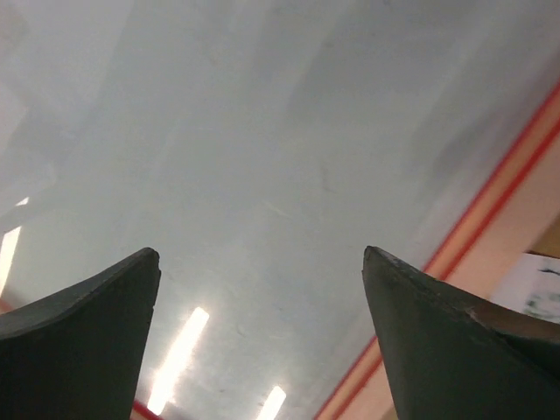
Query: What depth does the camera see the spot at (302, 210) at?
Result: 18.6 cm
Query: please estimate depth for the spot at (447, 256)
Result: 16.8 cm
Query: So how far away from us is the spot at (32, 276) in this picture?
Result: 27.5 cm
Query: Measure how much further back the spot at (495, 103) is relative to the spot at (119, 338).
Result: 4.1 cm
